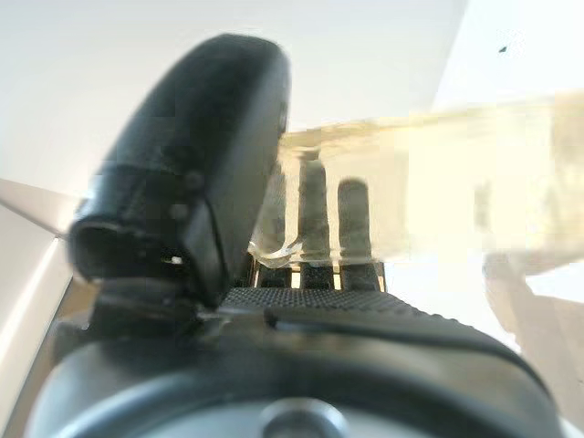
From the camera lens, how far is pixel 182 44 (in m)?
0.270

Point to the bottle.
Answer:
(456, 173)
